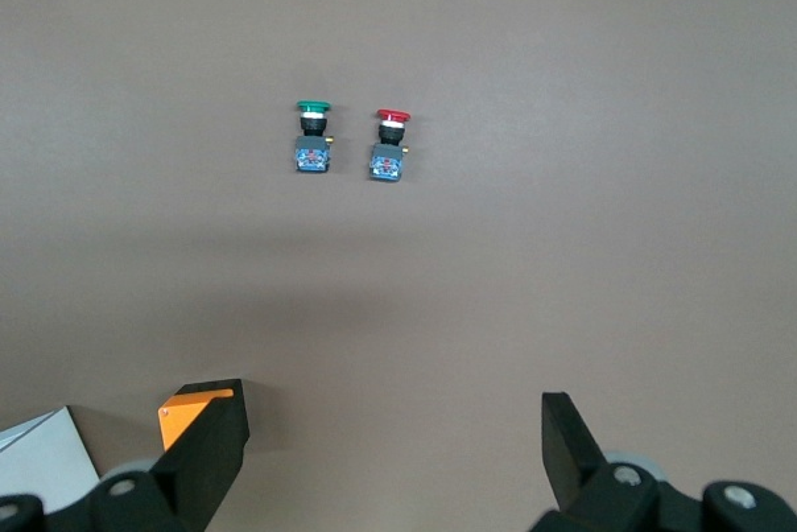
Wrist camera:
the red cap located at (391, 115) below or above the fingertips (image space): Above
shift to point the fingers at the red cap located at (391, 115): Left by 0.023 m, up by 0.125 m
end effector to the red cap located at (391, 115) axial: 0.422 m
